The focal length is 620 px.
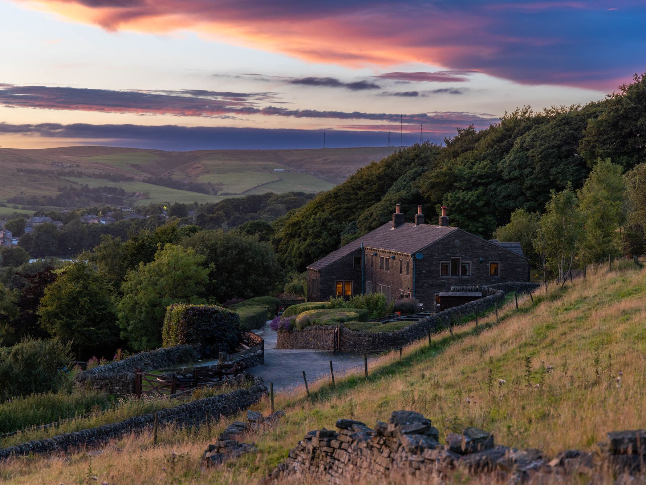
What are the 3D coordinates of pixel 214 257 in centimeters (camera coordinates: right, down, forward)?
(-1022, 146, 5845)

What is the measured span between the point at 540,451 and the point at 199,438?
1072 cm

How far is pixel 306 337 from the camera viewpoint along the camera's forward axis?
1432 inches

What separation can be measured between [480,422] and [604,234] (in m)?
36.4

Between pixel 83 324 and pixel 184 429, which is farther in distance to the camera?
pixel 83 324

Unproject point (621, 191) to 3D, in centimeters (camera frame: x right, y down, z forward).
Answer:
(2589, -443, 5348)

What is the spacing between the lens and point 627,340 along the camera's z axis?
17.7 m

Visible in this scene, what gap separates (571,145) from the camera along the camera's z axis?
7312 centimetres

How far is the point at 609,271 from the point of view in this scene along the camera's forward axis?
107 feet

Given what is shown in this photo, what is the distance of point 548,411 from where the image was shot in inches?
450

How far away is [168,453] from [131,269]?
163ft

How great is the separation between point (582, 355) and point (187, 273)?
36243mm

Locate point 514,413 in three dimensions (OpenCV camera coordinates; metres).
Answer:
(3.67, 3.27, 11.79)

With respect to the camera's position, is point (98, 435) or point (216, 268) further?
point (216, 268)

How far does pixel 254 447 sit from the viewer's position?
13.4 metres

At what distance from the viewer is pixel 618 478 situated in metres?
6.82

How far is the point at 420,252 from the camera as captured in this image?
46.0 metres

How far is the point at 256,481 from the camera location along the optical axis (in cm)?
1115

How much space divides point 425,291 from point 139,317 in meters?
21.5

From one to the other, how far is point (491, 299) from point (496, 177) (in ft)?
151

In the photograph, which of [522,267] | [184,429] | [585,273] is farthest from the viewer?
[522,267]

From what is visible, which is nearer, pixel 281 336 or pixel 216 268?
pixel 281 336

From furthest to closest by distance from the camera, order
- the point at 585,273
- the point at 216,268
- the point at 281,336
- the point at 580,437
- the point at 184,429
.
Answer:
the point at 216,268, the point at 281,336, the point at 585,273, the point at 184,429, the point at 580,437
